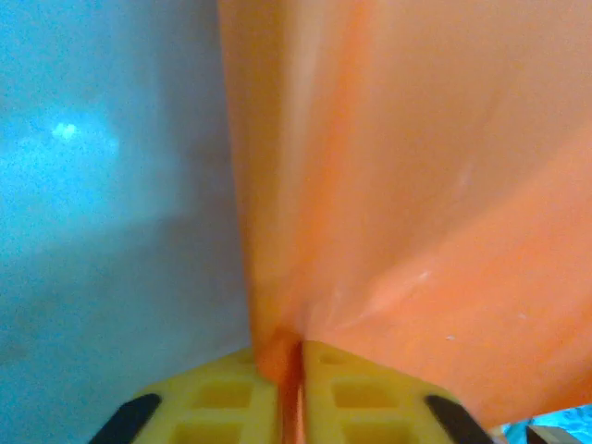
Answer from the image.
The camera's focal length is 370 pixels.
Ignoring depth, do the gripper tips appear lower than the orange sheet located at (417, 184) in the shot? yes
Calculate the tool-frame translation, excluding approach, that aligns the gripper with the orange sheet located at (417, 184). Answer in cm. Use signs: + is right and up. [3.9, 3.3]
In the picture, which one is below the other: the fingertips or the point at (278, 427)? the point at (278, 427)
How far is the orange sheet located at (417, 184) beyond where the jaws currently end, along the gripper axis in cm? 3.9
